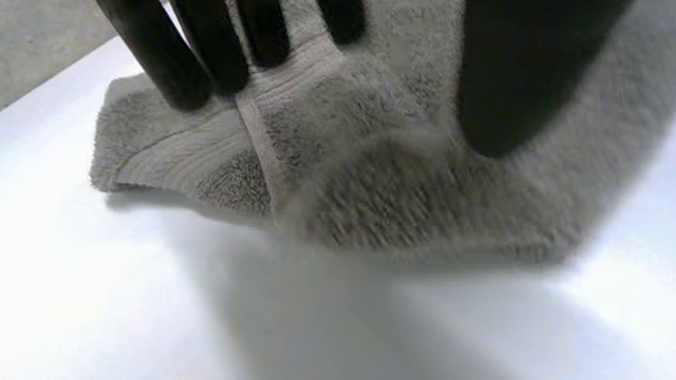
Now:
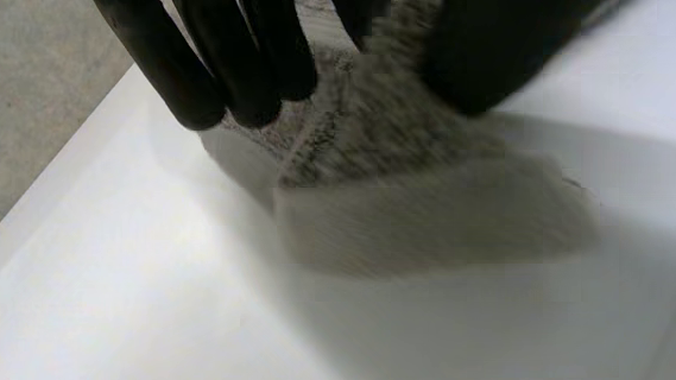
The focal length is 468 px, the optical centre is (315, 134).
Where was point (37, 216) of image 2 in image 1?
out of view
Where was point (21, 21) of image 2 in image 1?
out of view
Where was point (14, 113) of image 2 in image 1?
out of view
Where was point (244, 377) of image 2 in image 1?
out of view
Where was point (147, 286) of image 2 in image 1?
out of view
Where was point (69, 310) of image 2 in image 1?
out of view
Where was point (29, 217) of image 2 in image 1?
out of view
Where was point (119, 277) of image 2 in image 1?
out of view
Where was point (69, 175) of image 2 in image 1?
out of view
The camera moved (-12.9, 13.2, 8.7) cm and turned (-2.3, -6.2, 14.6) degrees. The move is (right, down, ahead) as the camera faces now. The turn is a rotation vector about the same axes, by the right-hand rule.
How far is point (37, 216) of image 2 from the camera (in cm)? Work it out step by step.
In image 1: out of view, so can't triangulate
Estimated depth ≈ 38.8 cm
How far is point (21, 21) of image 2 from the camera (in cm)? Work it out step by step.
In image 1: out of view, so can't triangulate
Estimated depth ≈ 47.6 cm
